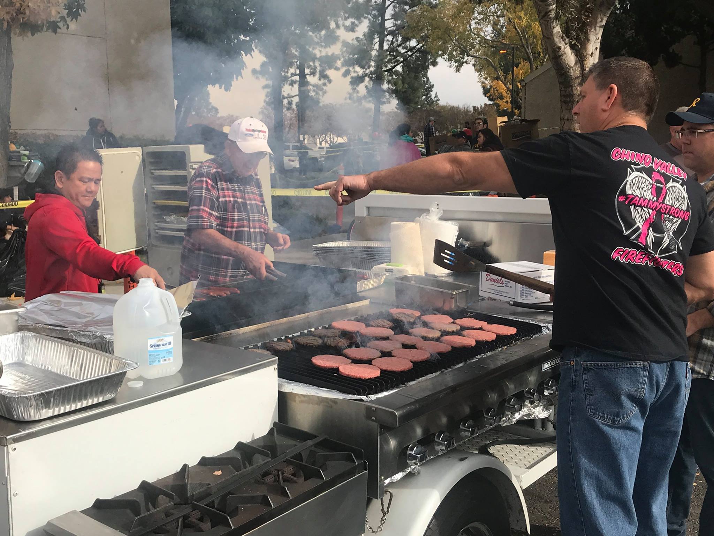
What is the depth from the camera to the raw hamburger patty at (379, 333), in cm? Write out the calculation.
Edges: (359, 332), (394, 333)
True span across the view ≈ 14.9 cm
Apparent span = √((394 - 359)² + (333 - 332)²) = 35 px
Focal length ≈ 590 px
Distance = focal length · true span / apparent span = 590 · 14.9 / 35 = 251.2 cm
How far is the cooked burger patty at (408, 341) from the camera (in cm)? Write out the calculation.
Edges: (391, 336), (420, 343)
True span across the view ≈ 12.7 cm
Apparent span = √((420 - 391)² + (343 - 336)²) = 30 px
Distance = focal length · true span / apparent span = 590 · 12.7 / 30 = 249.8 cm
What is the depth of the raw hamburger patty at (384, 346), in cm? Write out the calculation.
Edges: (367, 346), (402, 345)
True span across the view ≈ 14.2 cm
Apparent span = √((402 - 367)² + (346 - 345)²) = 35 px
Distance = focal length · true span / apparent span = 590 · 14.2 / 35 = 239.4 cm
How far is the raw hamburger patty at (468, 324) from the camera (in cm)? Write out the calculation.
Edges: (454, 321), (487, 324)
True span across the view ≈ 15.3 cm
Apparent span = √((487 - 454)² + (324 - 321)²) = 33 px
Distance = focal length · true span / apparent span = 590 · 15.3 / 33 = 273.5 cm
